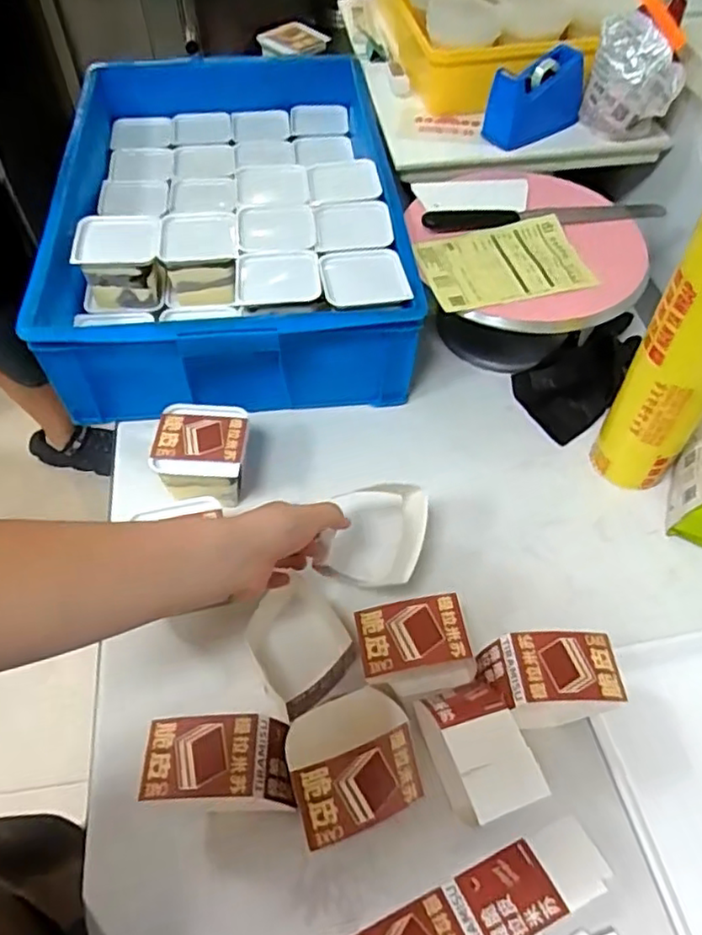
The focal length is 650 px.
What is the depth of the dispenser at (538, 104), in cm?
88.9
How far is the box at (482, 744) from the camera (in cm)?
53.9
